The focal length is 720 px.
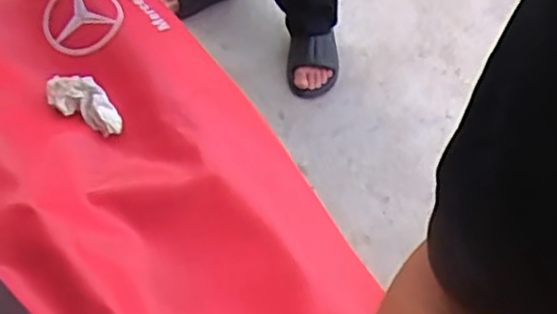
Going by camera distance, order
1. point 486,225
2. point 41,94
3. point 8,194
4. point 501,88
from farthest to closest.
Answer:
point 41,94 → point 8,194 → point 486,225 → point 501,88

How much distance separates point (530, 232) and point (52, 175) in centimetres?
46.7

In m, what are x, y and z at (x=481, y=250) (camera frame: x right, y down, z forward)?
(0.094, 0.043, 0.330)

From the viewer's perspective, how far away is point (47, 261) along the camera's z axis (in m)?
0.642

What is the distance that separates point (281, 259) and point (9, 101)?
0.316 metres

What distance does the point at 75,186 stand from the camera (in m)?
0.665

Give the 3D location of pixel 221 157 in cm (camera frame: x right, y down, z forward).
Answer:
(-5.5, 0.0, 69.6)

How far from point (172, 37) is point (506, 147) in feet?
1.792

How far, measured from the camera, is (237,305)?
65.1cm

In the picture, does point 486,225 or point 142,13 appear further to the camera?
point 142,13

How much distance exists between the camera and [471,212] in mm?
323

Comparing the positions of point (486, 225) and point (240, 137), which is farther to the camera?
point (240, 137)

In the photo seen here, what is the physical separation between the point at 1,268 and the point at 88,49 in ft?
0.862

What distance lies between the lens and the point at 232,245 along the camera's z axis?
0.677m

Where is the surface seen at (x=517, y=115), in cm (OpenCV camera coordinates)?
(10.3, -1.8, 30.6)

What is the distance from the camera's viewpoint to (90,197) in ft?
2.188

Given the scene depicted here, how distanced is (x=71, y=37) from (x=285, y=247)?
0.323m

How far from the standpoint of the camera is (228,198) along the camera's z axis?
0.693 metres

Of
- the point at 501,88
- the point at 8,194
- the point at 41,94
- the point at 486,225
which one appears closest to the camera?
the point at 501,88

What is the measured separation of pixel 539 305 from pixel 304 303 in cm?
34.7

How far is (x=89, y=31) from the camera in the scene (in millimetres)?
760

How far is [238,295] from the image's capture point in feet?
2.154

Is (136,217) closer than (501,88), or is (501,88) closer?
(501,88)
